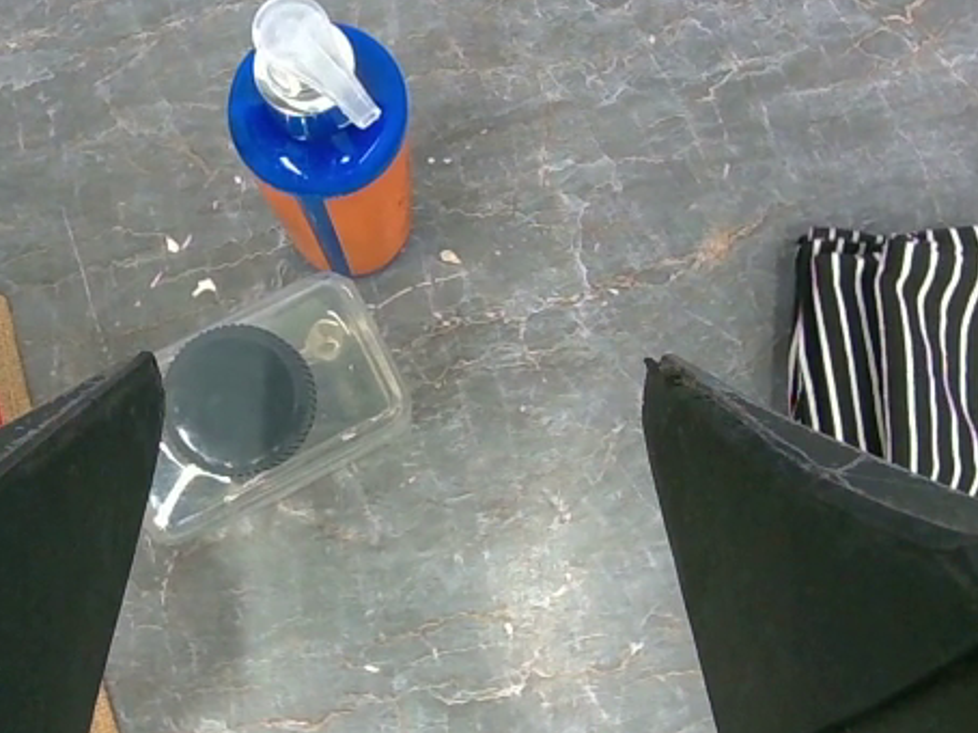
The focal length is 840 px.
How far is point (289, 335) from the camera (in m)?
0.200
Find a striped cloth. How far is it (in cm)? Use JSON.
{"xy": [942, 356], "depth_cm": 32.7}
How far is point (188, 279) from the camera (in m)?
0.381
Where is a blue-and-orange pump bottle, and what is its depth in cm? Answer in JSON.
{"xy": [315, 102], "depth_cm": 22.7}
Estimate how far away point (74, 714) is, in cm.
11.1
